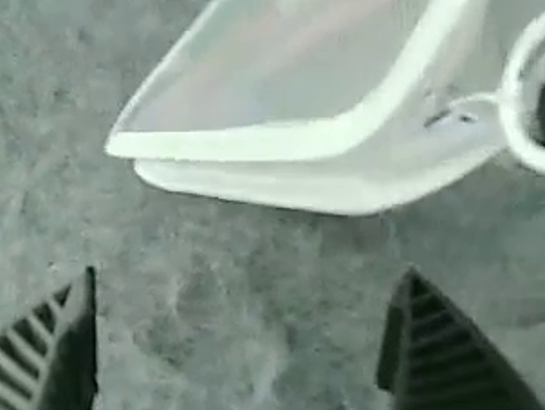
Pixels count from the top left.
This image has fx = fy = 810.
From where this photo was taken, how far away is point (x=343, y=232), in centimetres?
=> 30.8
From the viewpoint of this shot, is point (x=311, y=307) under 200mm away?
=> no
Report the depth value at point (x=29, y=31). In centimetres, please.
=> 32.9
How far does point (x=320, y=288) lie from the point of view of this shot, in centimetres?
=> 30.5
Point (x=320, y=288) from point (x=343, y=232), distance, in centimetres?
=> 2.3
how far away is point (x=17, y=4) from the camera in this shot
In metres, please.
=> 0.332
